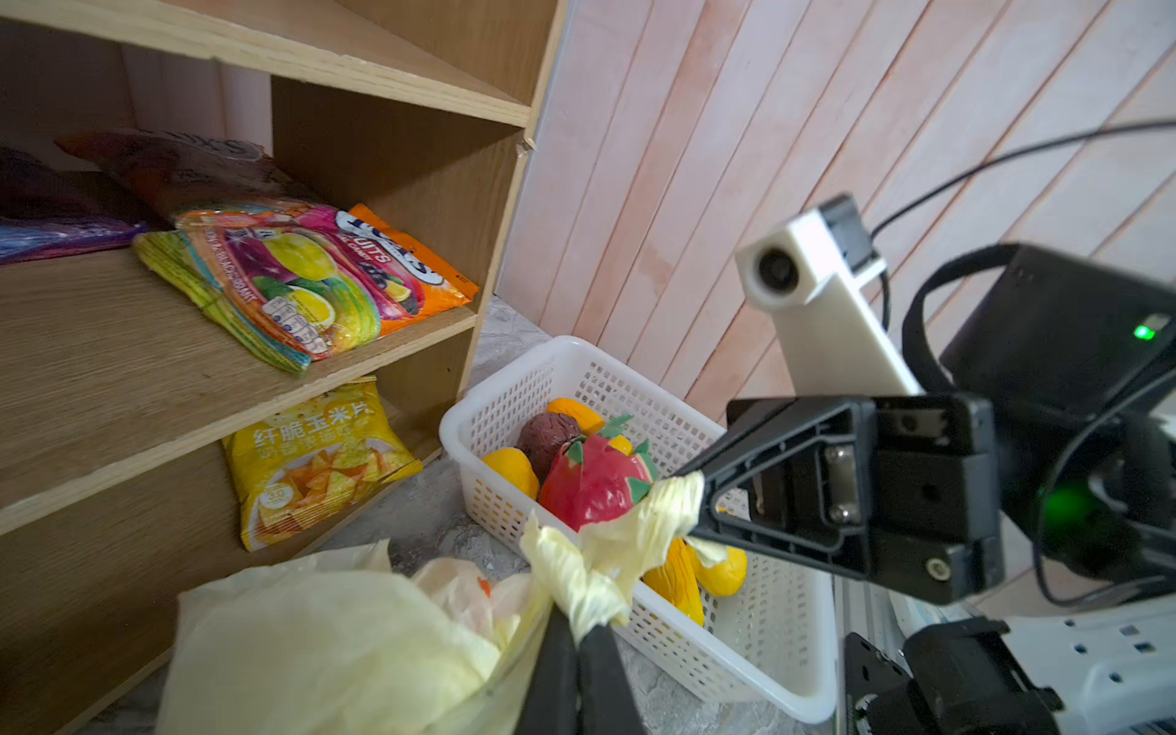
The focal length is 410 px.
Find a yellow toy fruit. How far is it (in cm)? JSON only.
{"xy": [508, 460], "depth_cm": 38.7}
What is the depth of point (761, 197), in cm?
58.8
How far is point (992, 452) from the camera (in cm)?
14.4
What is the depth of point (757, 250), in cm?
17.7
